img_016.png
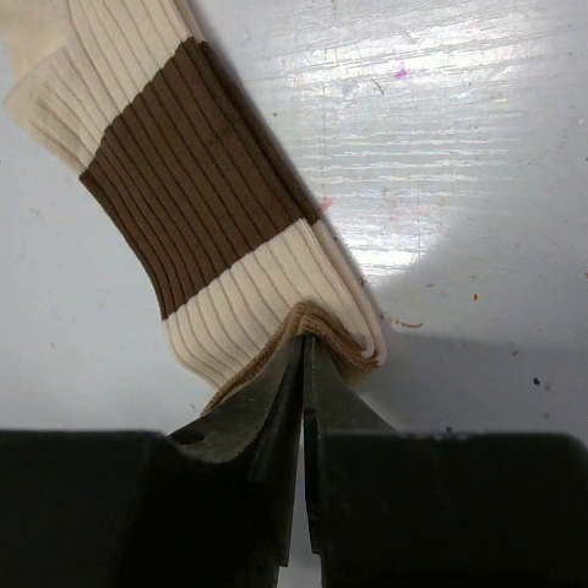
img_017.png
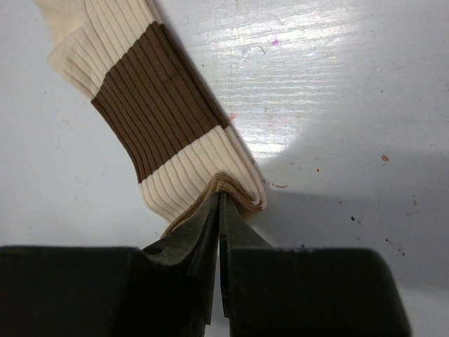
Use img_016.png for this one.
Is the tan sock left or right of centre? left
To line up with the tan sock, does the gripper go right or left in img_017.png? left
